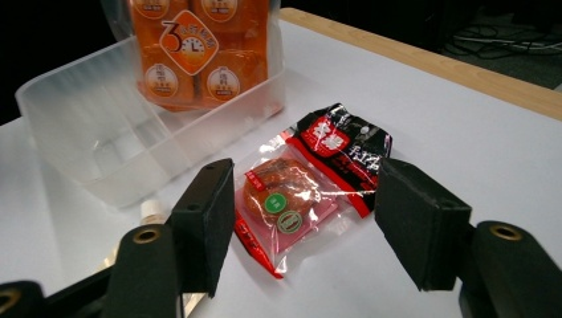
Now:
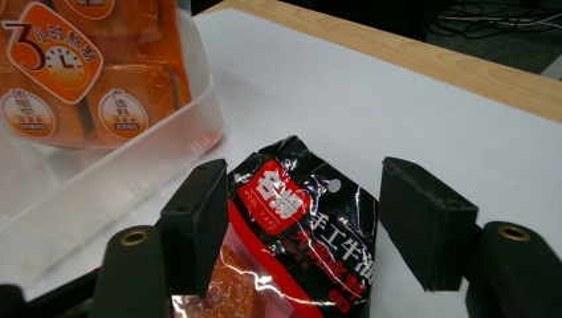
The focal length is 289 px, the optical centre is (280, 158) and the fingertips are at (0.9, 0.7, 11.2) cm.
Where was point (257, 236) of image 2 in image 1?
[315, 158]
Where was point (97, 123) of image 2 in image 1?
[204, 89]
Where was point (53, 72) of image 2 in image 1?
[185, 53]
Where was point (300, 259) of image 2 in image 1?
[342, 168]
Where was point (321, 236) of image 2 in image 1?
[355, 157]
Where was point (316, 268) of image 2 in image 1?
[352, 173]
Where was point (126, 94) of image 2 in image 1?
[228, 70]
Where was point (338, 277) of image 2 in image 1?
[367, 176]
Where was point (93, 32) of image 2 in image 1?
[216, 29]
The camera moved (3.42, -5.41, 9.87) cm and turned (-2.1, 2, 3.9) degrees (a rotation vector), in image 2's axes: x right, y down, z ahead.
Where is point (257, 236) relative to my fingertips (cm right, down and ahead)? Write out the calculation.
In image 1: (315, 158)
Lens distortion: small
Without the rotation = (315, 158) rotated by (2.1, -2, -3.9) degrees = (304, 145)
Shift in y = 145 - 236 = -91 px
Pixels from centre = 145 - 158 = -13 px
Depth = (focal length · move down - pixels from centre · move ahead) / shift = (289 · (-5.41) - (-13) · 9.87) / (-91) = (-1563.49 - (-128.31)) / (-91) = -1435.18 / (-91) = 15.8 cm
Right of the camera = (x - centre x) · depth / focal length = (257 - 280) · 15.8 / 289 = -1.3 cm
Down from the camera = (y - centre y) · depth / focal length = (236 - 158) · 15.8 / 289 = 4.3 cm
Offset = (right, down, depth) - fingertips = (-1.3, 4.3, 15.8) - (0.9, 0.7, 11.2) = (-2.2, 3.6, 4.6) cm
Is that point where the fingertips would close? no
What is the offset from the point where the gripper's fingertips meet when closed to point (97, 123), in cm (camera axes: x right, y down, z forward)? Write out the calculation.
In image 1: (204, 89)
Lens distortion: small
Without the rotation = (204, 89) rotated by (2.1, -2, -3.9) degrees = (187, 83)
Shift in x = 187 - 97 = 90 px
Pixels from centre = 187 - 280 = -93 px
Depth = (focal length · move right - pixels from centre · move ahead) / shift = (289 · 3.42 - (-93) · 9.87) / 90 = (988.38 - (-917.91)) / 90 = 1906.29 / 90 = 21.2 cm
Right of the camera ≈ -13.6 cm
Down from the camera ≈ -2.6 cm
Offset = (right, down, depth) - fingertips = (-13.6, -2.6, 21.2) - (0.9, 0.7, 11.2) = (-14.5, -3.3, 10.0) cm
Is that point where the fingertips would close? no
